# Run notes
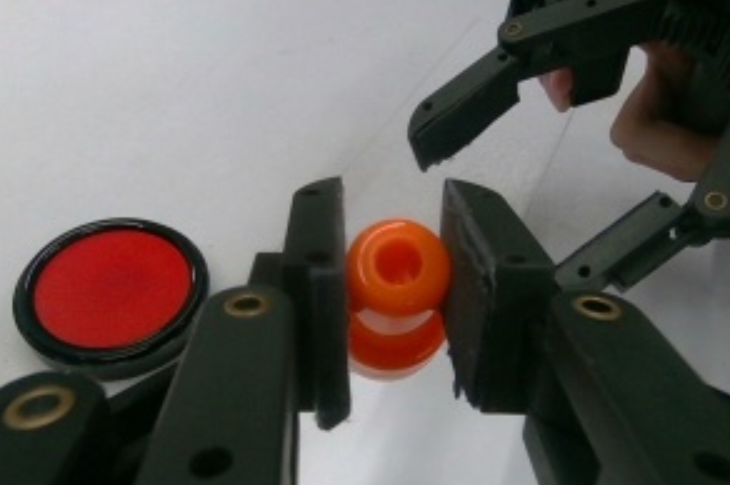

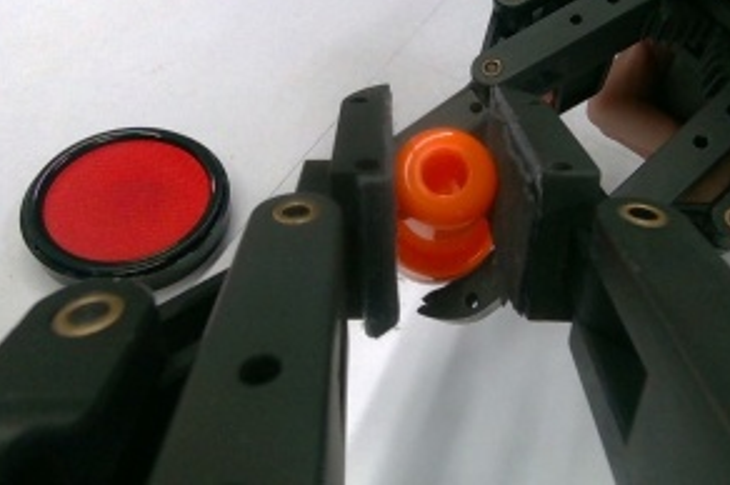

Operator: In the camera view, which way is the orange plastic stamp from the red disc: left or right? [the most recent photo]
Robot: right
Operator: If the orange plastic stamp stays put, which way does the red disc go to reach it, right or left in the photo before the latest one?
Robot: right
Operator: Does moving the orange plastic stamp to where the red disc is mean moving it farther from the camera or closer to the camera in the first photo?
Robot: farther
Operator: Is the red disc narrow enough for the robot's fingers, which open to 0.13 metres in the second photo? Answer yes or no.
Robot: yes
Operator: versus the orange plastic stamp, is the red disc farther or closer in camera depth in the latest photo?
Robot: farther
